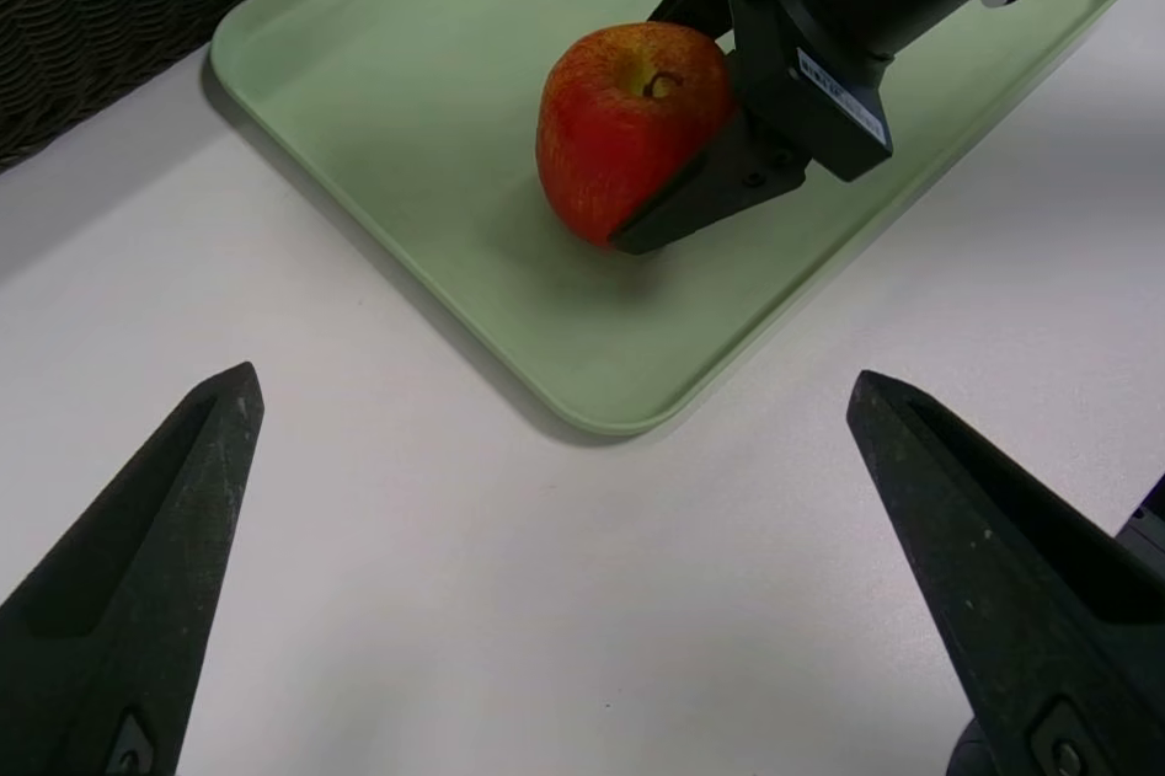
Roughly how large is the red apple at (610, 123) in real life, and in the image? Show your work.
Real size: about 7.8 cm
Edges: (544, 192), (700, 31)
Apparent size = sqrt((700 - 544)^2 + (192 - 31)^2) = 224 px
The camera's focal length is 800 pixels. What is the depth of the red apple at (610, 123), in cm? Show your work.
Distance from the camera = focal length * real size / apparent size = 800 * 7.8 / 224 = 27.9 cm
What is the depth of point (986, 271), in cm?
33.1
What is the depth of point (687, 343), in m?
0.311
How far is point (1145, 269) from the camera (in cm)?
33.4
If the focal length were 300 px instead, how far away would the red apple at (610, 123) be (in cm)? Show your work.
Distance from the camera = focal length * real size / apparent size = 300 * 7.8 / 224 = 10.4 cm
